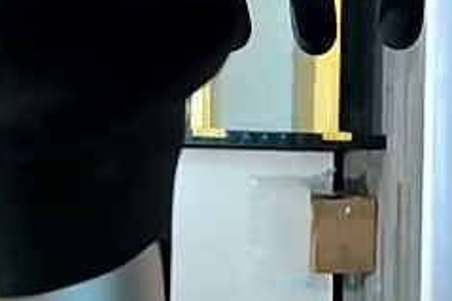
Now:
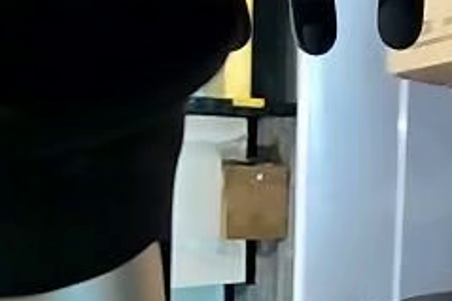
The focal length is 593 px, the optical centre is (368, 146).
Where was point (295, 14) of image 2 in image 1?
on the gripper
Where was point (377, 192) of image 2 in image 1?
out of view
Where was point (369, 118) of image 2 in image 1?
out of view
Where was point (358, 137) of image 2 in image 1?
out of view
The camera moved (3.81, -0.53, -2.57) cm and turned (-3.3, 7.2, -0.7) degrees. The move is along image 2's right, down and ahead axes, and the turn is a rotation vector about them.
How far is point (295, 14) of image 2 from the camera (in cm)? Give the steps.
Same point in image 1: it moves with the camera, so can't triangulate
Depth by eye ≈ 17.2 cm
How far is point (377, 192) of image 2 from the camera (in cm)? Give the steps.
Same point in image 1: out of view, so can't triangulate
Depth by eye ≈ 44.8 cm
